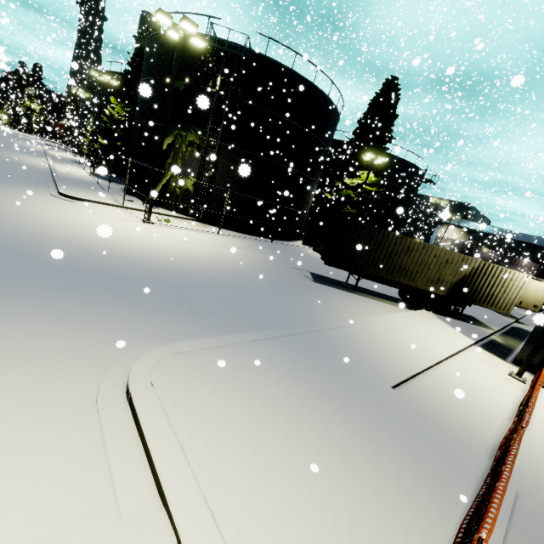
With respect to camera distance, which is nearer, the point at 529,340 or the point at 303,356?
the point at 303,356

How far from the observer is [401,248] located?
14344 millimetres

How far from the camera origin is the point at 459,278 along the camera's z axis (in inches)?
578

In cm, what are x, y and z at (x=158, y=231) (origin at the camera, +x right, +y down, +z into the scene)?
(-621, -221, 1488)

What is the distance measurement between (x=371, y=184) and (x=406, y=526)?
3029 centimetres

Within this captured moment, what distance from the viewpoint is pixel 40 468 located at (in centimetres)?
315

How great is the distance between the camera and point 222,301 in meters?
8.99

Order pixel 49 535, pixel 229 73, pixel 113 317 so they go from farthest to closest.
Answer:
pixel 229 73, pixel 113 317, pixel 49 535

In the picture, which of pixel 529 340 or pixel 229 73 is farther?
pixel 229 73

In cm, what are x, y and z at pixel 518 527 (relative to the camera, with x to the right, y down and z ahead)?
(377, 390, 415)

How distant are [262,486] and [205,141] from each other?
67.7ft

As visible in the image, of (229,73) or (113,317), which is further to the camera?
(229,73)

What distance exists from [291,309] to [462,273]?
10611mm

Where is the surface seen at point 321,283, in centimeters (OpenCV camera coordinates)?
(276, 64, 1509)

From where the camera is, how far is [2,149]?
28562 millimetres

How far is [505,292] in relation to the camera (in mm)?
14828

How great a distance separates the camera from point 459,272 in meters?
14.6

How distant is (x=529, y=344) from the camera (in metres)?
11.1

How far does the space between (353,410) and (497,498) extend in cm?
250

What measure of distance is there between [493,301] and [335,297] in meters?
9.25

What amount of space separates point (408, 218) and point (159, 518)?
82.7 m

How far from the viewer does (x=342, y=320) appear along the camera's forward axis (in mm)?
9711

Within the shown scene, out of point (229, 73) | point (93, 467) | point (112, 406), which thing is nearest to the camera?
point (93, 467)
